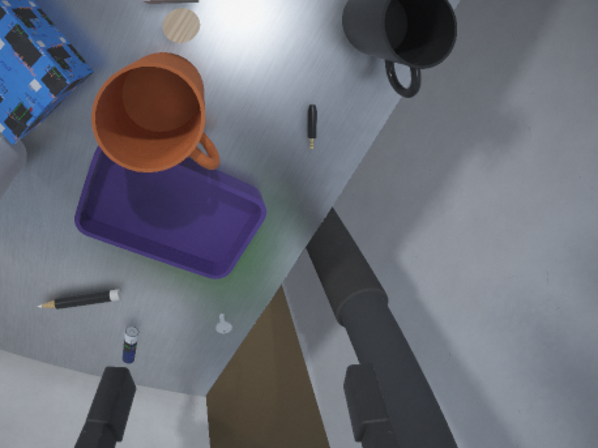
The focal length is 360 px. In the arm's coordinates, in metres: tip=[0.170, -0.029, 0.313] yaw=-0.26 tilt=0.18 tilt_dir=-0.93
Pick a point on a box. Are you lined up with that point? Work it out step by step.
Box: pixel (12, 60)
Where the gripper would land: (208, 127)
Gap right in the picture ≈ -0.160 m
Gap up in the picture ≈ 0.113 m
Picture right, in the arm's axes = (cos(yaw), sin(yaw)) = (cos(-0.26), sin(-0.26)) = (0.966, -0.257)
Picture up, in the arm's axes = (-sin(yaw), cos(yaw)) = (0.257, 0.966)
Move = gap right * picture right + gap up * picture up = -0.160 * (0.966, -0.257) + 0.113 * (0.257, 0.966) = (-0.126, 0.150) m
Target = tip + move = (0.170, -0.029) + (-0.126, 0.150) = (0.044, 0.121) m
Distance to move = sqrt((-0.126)^2 + 0.150^2) = 0.196 m
Lined up (within 0.02 m)? 0.196 >= 0.02, so no
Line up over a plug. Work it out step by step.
Plug: pixel (312, 123)
Where the gripper would land: (208, 127)
Gap right in the picture ≈ 0.110 m
Gap up in the picture ≈ 0.000 m
Picture right, in the arm's axes = (cos(yaw), sin(yaw)) = (cos(-0.26), sin(-0.26)) = (0.966, -0.257)
Picture up, in the arm's axes = (-sin(yaw), cos(yaw)) = (0.257, 0.966)
Move = gap right * picture right + gap up * picture up = 0.110 * (0.966, -0.257) + 0.000 * (0.257, 0.966) = (0.106, -0.028) m
Target = tip + move = (0.170, -0.029) + (0.106, -0.028) = (0.276, -0.057) m
Distance to move = sqrt(0.106^2 + (-0.028)^2) = 0.110 m
Lined up to begin with (within 0.02 m)? 0.110 >= 0.02, so no
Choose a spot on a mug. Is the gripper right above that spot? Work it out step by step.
Mug: pixel (153, 115)
Where the gripper would land: (208, 127)
Gap right in the picture ≈ -0.056 m
Gap up in the picture ≈ 0.022 m
Picture right, in the arm's axes = (cos(yaw), sin(yaw)) = (cos(-0.26), sin(-0.26)) = (0.966, -0.257)
Picture up, in the arm's axes = (-sin(yaw), cos(yaw)) = (0.257, 0.966)
Move = gap right * picture right + gap up * picture up = -0.056 * (0.966, -0.257) + 0.022 * (0.257, 0.966) = (-0.048, 0.036) m
Target = tip + move = (0.170, -0.029) + (-0.048, 0.036) = (0.122, 0.007) m
Distance to move = sqrt((-0.048)^2 + 0.036^2) = 0.060 m
Lined up (within 0.02 m)? 0.060 >= 0.02, so no
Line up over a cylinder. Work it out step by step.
Cylinder: pixel (180, 25)
Where the gripper would land: (208, 127)
Gap right in the picture ≈ -0.017 m
Gap up in the picture ≈ 0.111 m
Picture right, in the arm's axes = (cos(yaw), sin(yaw)) = (cos(-0.26), sin(-0.26)) = (0.966, -0.257)
Picture up, in the arm's axes = (-sin(yaw), cos(yaw)) = (0.257, 0.966)
Move = gap right * picture right + gap up * picture up = -0.017 * (0.966, -0.257) + 0.111 * (0.257, 0.966) = (0.012, 0.112) m
Target = tip + move = (0.170, -0.029) + (0.012, 0.112) = (0.182, 0.083) m
Distance to move = sqrt(0.012^2 + 0.112^2) = 0.113 m
Lined up to begin with (within 0.02 m)? 0.113 >= 0.02, so no
